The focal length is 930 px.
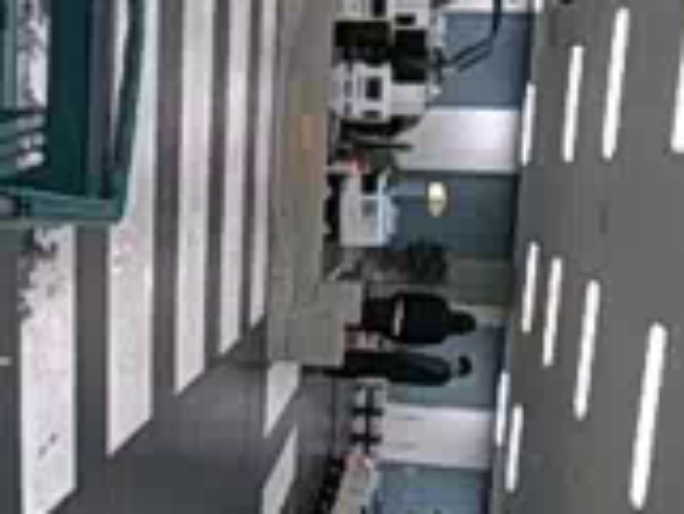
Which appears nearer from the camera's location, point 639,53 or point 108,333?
point 108,333

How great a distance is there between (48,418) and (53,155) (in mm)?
2377

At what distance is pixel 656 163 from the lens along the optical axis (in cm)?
701.4

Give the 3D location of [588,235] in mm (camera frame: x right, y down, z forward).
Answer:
(2307, -176, 9232)

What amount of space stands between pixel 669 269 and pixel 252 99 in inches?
116.86

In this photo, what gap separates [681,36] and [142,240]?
4.483 m

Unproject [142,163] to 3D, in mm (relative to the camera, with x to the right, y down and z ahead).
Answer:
(-762, -352, 3475)

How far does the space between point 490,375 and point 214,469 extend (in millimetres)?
7895

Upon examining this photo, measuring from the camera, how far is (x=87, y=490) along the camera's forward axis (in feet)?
9.857

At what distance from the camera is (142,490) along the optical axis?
12.002 feet

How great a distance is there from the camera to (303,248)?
23.034 ft

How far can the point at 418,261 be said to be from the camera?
1253.5 centimetres

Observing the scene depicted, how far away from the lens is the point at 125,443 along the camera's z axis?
11.197 ft

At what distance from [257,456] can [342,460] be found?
20.412 feet

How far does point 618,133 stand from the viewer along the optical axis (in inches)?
326.37

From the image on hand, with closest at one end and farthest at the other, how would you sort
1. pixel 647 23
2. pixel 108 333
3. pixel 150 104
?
pixel 108 333 < pixel 150 104 < pixel 647 23

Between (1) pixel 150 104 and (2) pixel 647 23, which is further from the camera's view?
(2) pixel 647 23

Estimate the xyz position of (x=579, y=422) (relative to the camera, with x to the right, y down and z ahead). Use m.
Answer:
(2.108, 1.511, 8.523)

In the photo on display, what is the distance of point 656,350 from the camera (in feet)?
20.928

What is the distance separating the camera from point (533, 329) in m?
11.416

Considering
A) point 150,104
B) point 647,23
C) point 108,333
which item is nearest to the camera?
point 108,333

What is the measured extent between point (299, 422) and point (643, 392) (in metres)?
3.468
